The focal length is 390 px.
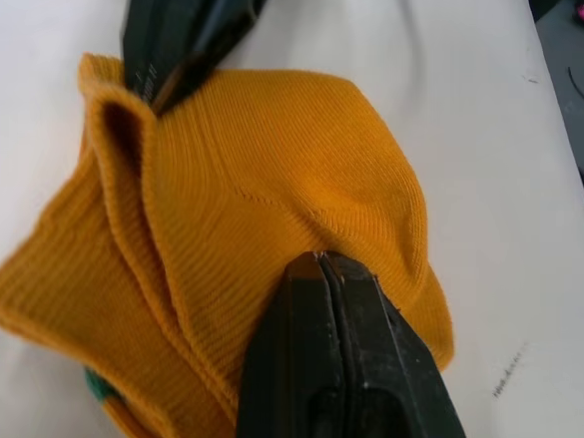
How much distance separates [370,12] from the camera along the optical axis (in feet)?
0.55

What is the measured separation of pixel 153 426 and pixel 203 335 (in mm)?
19

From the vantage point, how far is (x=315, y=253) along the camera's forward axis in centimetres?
9.2

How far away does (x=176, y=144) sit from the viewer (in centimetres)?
9.9

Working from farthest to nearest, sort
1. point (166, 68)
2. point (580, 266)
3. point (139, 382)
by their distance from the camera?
point (580, 266) > point (166, 68) > point (139, 382)

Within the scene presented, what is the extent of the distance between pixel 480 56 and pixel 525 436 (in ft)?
0.47

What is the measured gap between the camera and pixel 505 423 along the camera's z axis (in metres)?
0.10

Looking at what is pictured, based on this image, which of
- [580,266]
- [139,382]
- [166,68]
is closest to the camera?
[139,382]

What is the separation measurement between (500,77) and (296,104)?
0.10 m

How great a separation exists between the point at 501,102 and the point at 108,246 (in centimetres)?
15.1

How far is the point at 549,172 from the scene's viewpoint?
142 mm

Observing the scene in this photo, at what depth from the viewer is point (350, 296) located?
2.74 inches

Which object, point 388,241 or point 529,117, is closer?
point 388,241

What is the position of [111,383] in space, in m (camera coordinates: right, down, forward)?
(-0.033, 0.030, 0.070)

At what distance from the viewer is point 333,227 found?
101 mm

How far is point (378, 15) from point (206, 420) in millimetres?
165

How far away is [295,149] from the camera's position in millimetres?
111

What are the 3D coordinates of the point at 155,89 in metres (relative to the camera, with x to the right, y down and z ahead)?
(-0.032, -0.030, 0.091)

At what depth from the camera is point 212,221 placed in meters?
0.09

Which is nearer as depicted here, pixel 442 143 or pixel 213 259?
pixel 213 259

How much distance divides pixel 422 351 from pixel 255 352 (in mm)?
28

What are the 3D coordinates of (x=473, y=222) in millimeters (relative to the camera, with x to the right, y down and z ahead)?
(55, 1, 119)

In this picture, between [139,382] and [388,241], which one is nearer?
[139,382]
